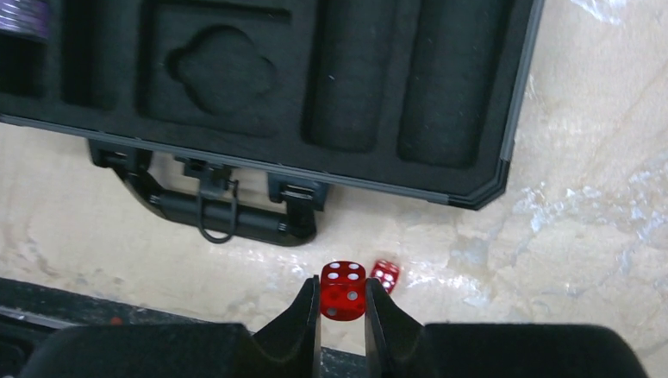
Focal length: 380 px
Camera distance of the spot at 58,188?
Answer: 12.3 inches
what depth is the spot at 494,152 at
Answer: 7.1 inches
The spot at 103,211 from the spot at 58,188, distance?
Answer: 1.8 inches
